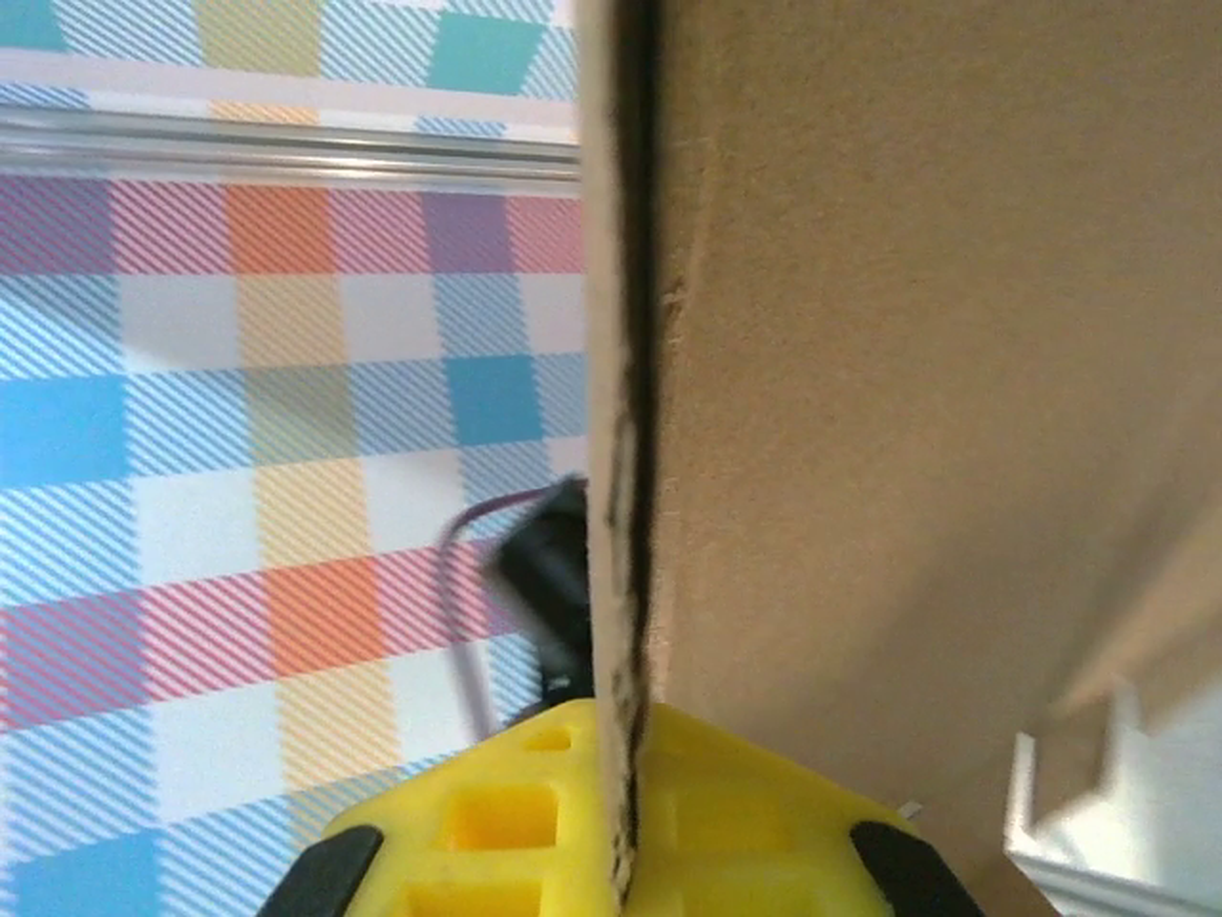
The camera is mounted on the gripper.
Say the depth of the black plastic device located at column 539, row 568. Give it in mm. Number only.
346
